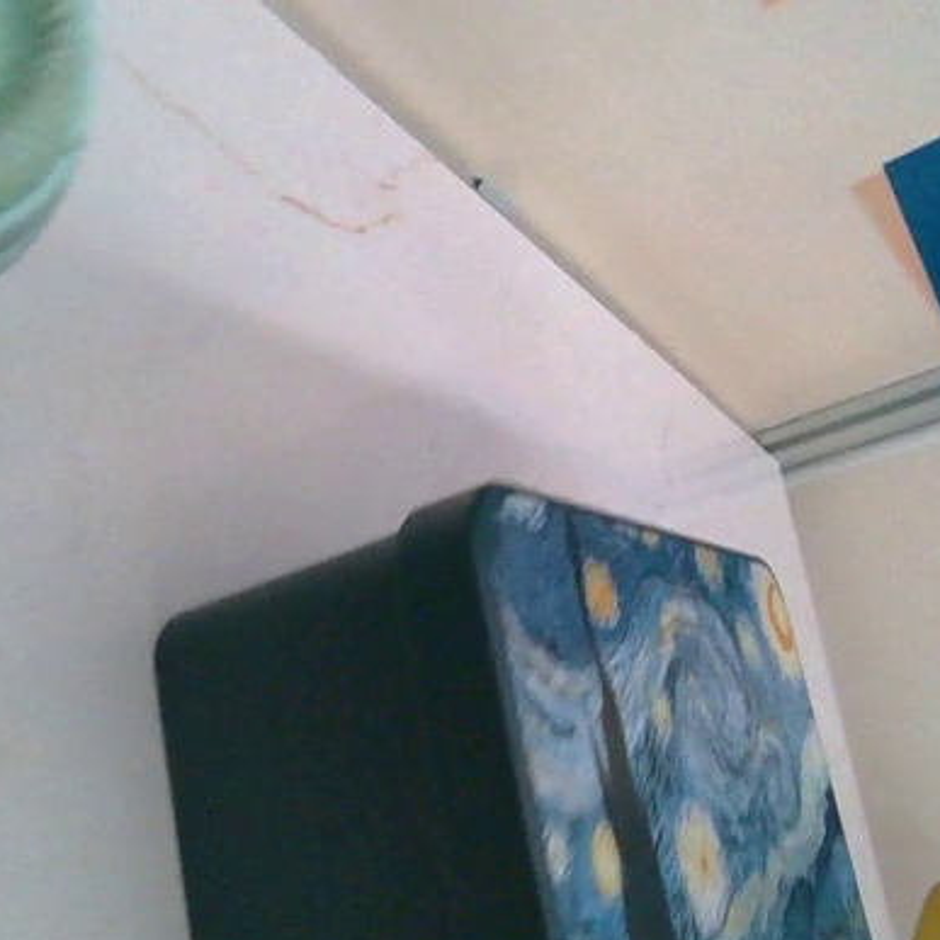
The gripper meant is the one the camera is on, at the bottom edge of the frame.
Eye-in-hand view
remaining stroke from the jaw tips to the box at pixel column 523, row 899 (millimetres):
28
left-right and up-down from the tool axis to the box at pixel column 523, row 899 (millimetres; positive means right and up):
(+12, -22)
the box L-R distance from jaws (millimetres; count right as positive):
+12
